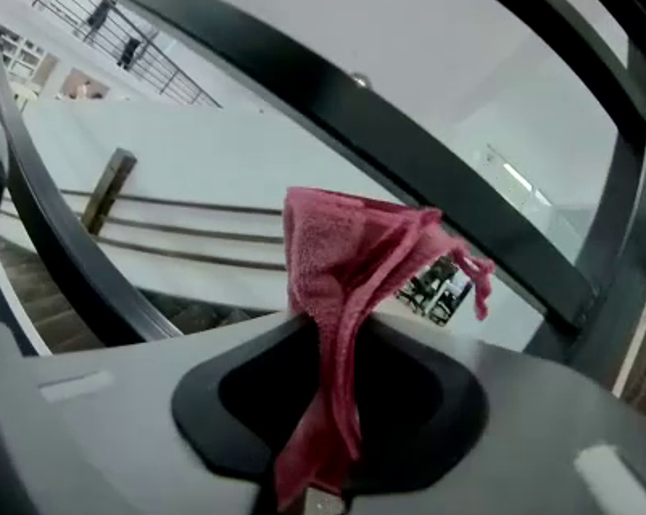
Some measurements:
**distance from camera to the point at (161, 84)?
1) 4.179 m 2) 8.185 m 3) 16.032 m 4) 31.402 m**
1

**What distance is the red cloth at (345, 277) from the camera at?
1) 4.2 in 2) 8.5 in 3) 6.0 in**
1

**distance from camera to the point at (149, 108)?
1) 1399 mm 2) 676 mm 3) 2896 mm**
1

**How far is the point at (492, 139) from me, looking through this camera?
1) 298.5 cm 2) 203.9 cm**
2

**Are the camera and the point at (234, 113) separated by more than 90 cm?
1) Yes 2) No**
1

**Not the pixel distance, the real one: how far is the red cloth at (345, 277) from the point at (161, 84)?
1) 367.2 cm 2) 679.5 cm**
2

